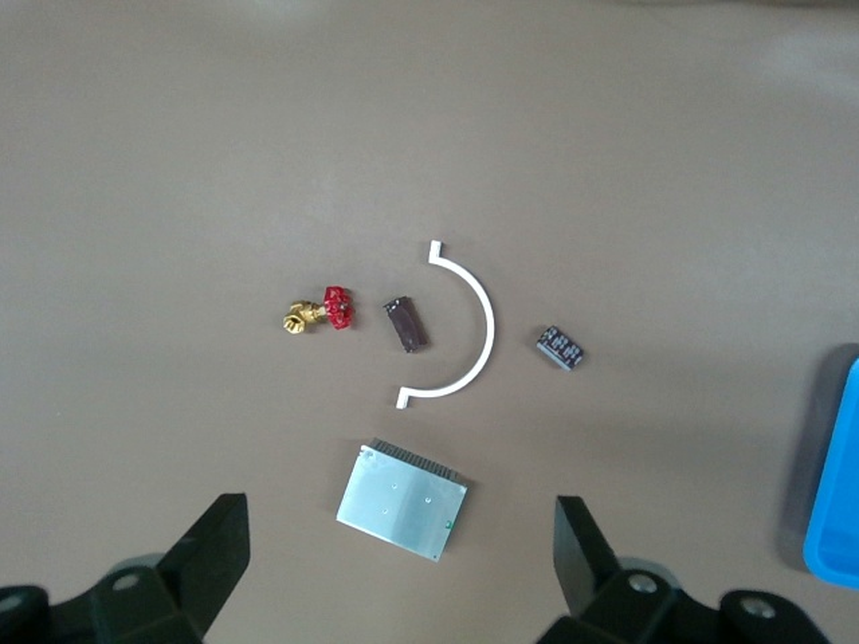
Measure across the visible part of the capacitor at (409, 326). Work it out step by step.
Actual span ≈ 6.6 cm
Edge pixels: (395, 298), (421, 350)
Span in pixels = √((421 - 395)² + (350 - 298)²) = 58 px
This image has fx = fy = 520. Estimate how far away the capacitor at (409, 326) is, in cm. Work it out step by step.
Depth = focal length · actual span / span in pixels = 520 · 6.6 / 58 = 59.2 cm
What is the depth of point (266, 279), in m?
0.64
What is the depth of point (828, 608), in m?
0.59
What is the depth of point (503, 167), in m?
0.59
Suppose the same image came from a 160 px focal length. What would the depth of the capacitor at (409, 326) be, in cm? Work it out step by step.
Depth = focal length · actual span / span in pixels = 160 · 6.6 / 58 = 18.2 cm
